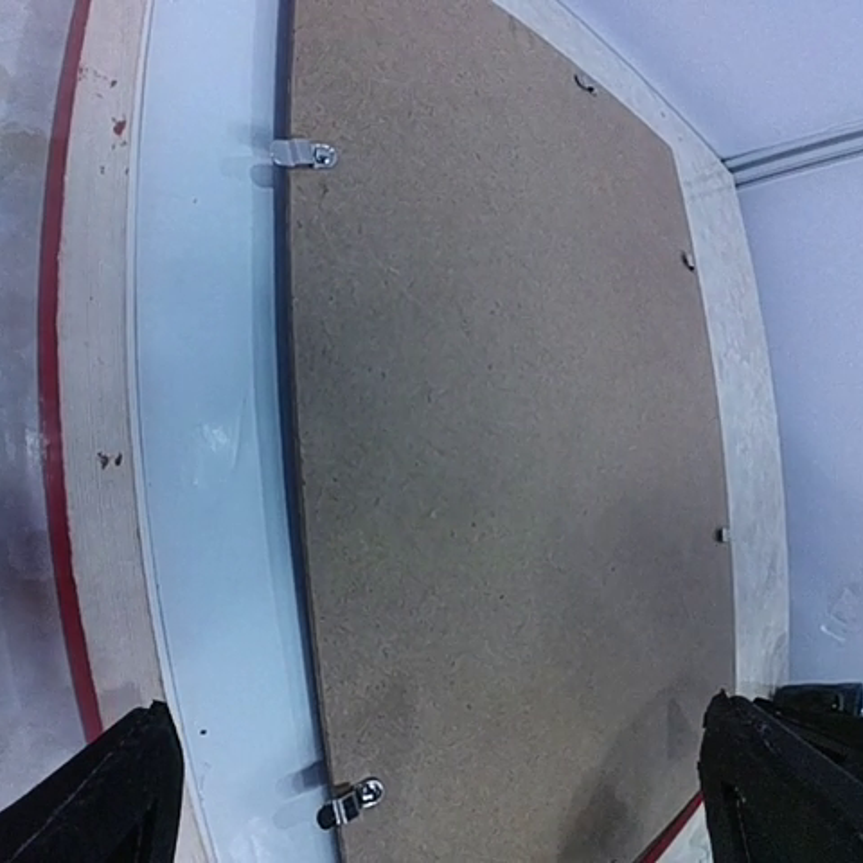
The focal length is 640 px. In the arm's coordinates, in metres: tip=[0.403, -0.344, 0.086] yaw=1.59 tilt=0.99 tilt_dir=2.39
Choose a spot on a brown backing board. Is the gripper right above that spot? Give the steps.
Brown backing board: pixel (513, 502)
Where the gripper would land: (235, 686)
Offset right in the picture ≈ 0.097 m
Offset up in the picture ≈ 0.048 m
Picture right, in the arm's axes = (cos(yaw), sin(yaw)) = (cos(1.59), sin(1.59)) = (-0.019, 1.000)
Picture up, in the arm's axes = (-sin(yaw), cos(yaw)) = (-1.000, -0.019)
Move = offset right · picture right + offset up · picture up = 0.097 · (-0.019, 1.000) + 0.048 · (-1.000, -0.019) = (-0.050, 0.096) m
New position = tip + move = (0.403, -0.344) + (-0.050, 0.096) = (0.353, -0.248) m
Length of the move = √((-0.050)² + 0.096²) = 0.108 m
Lined up (within 0.02 m)? 0.108 ≥ 0.02, so no
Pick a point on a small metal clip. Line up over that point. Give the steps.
Small metal clip: pixel (290, 151)
Where the gripper would land: (235, 686)
Offset right in the picture ≈ 0.003 m
Offset up in the picture ≈ 0.136 m
Picture right, in the arm's axes = (cos(yaw), sin(yaw)) = (cos(1.59), sin(1.59)) = (-0.019, 1.000)
Picture up, in the arm's axes = (-sin(yaw), cos(yaw)) = (-1.000, -0.019)
Move = offset right · picture right + offset up · picture up = 0.003 · (-0.019, 1.000) + 0.136 · (-1.000, -0.019) = (-0.136, 0.000) m
New position = tip + move = (0.403, -0.344) + (-0.136, 0.000) = (0.267, -0.344) m
Length of the move = √((-0.136)² + 0.000²) = 0.136 m
Lined up to begin with (within 0.02 m)? 0.136 ≥ 0.02, so no
